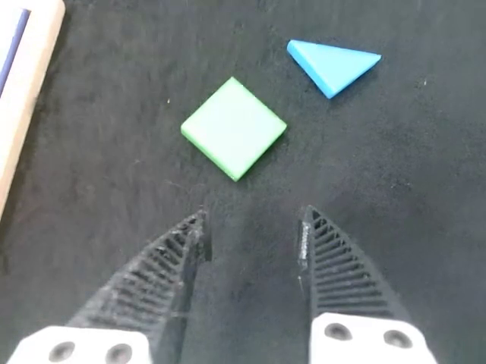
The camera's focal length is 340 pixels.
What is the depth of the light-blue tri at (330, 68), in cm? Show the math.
Real size ≈ 2.5 cm
Edge pixels: (326, 96), (334, 46)
Apparent size = sqrt((334 - 326)^2 + (96 - 46)^2) = 51 px
Depth = focal length * real size / apparent size = 340 * 2.5 / 51 = 16.7 cm
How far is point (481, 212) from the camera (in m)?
0.173
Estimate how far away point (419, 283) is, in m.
0.163
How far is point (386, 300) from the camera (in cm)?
8.8
